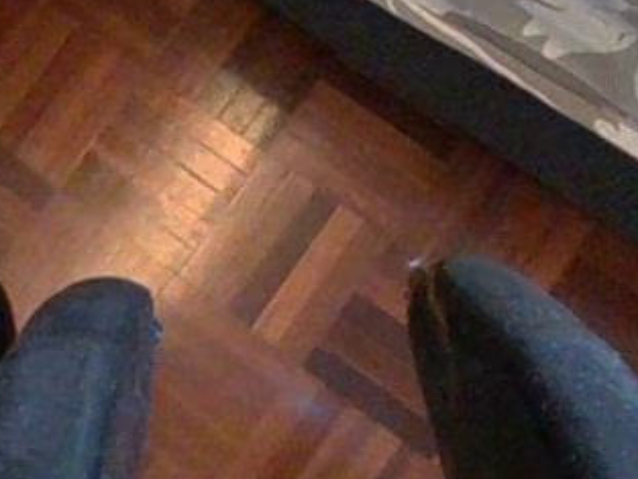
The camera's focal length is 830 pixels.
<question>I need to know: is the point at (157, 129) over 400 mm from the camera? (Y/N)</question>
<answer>Y</answer>
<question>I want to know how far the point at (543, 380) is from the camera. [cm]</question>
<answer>Roughly 7.0 cm.</answer>
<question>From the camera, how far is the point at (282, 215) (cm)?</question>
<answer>68.3 cm, roughly.</answer>
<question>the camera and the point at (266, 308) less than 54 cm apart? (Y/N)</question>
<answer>N</answer>
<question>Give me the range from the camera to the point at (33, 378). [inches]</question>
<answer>Approximately 2.7 in.</answer>
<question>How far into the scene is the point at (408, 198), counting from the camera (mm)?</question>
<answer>It's roughly 680 mm from the lens.</answer>
